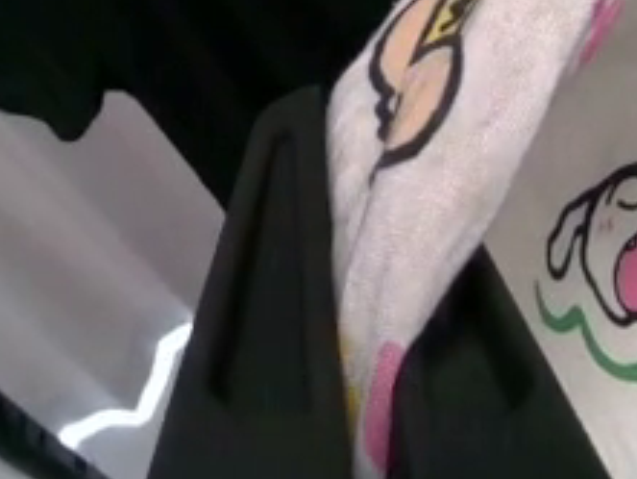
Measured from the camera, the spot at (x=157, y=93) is 763mm away.
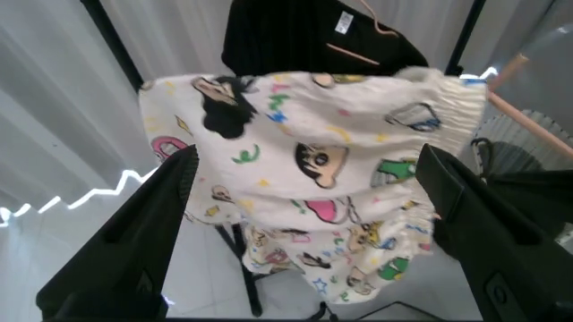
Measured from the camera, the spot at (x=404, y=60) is 510mm away.
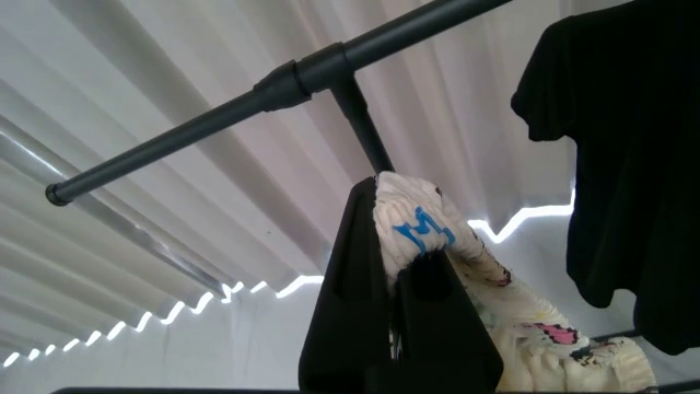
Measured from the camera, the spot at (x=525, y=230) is 1315mm away.
